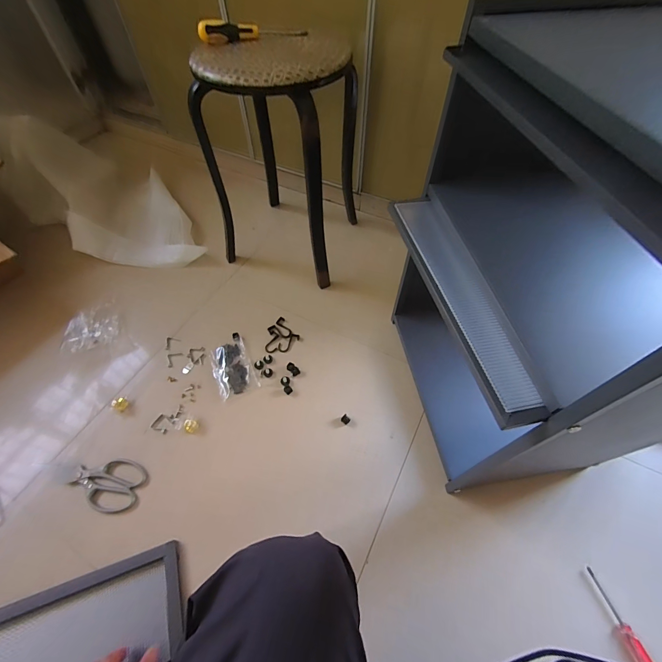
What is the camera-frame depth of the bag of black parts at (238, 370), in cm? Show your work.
Opposite edges: (223, 344), (241, 394)
True span across the view ≈ 12.0 cm
Span in the image = √((241 - 223)² + (394 - 344)²) = 53 px
Focal length ≈ 330 px
Depth = focal length · true span / span in the image = 330 · 12.0 / 53 = 74.7 cm
